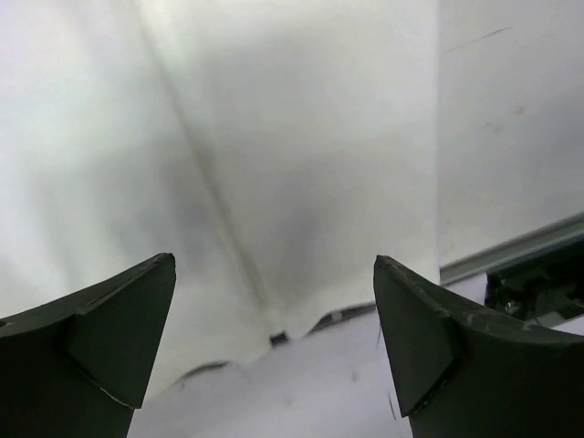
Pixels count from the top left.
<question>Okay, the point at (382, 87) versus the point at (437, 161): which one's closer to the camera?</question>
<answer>The point at (382, 87).</answer>
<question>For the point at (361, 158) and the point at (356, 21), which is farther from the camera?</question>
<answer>The point at (361, 158).</answer>
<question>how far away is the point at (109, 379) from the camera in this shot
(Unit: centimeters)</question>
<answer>9.7 cm.</answer>
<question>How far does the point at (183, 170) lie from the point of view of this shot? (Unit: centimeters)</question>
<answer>18.4 cm.</answer>
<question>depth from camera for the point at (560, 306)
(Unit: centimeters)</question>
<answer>31.4 cm.</answer>
